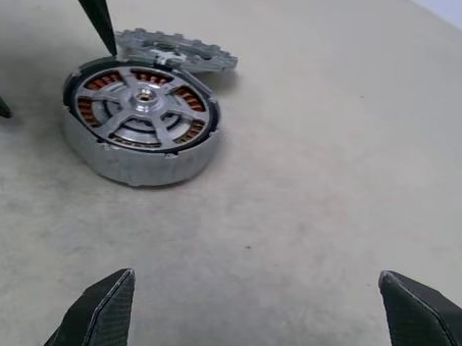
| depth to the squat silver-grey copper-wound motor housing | 22.1 cm |
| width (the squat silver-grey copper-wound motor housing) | 8.9 cm |
